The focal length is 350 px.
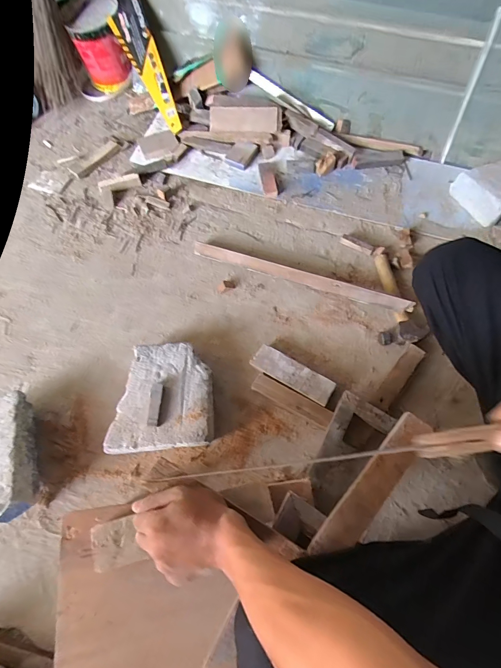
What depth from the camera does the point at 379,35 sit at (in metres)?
0.85

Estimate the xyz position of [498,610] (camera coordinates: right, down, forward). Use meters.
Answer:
(0.222, 0.247, 0.296)

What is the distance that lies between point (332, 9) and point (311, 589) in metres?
1.11

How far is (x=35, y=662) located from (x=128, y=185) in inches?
38.69

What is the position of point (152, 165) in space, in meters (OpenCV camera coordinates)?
(-0.252, -0.433, 0.943)

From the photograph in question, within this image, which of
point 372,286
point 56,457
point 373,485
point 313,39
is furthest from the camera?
point 313,39

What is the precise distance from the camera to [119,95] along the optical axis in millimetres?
1057

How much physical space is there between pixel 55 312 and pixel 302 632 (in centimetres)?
81.4

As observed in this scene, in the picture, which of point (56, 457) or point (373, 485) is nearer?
point (373, 485)

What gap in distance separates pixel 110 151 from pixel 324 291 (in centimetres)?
69.2

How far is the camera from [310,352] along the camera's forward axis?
0.74 metres

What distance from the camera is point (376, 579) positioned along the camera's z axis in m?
0.31

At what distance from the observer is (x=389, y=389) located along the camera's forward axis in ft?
2.26

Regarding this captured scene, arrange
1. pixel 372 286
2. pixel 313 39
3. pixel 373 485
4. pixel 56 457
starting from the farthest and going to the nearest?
1. pixel 313 39
2. pixel 372 286
3. pixel 56 457
4. pixel 373 485

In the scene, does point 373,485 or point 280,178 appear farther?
point 280,178

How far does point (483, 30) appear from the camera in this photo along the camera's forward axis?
0.82m

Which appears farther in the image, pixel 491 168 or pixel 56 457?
pixel 491 168

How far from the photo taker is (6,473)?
58.7 cm

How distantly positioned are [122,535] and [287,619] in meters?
0.29

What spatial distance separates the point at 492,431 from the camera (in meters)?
0.27

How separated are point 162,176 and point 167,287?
32.1cm

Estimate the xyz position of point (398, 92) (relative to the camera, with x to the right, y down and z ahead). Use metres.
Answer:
(0.363, -0.588, 0.891)

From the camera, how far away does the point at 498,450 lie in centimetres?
26.1
